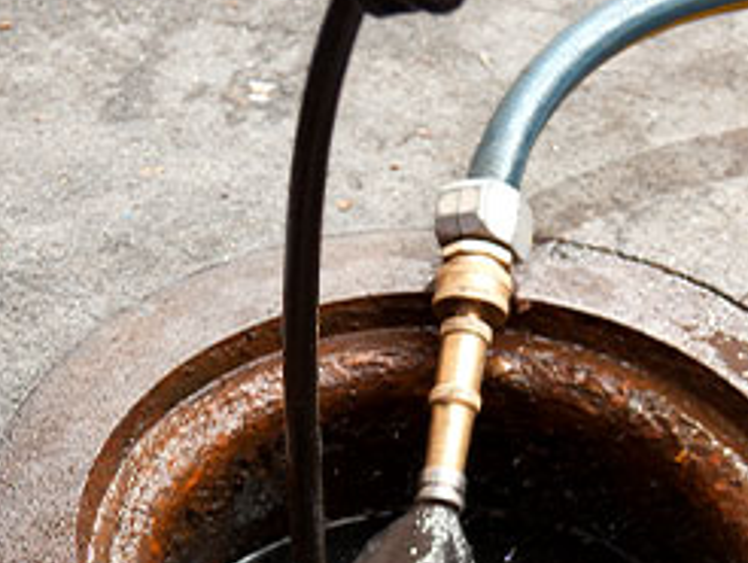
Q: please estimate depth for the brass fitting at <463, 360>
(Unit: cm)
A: Roughly 145 cm
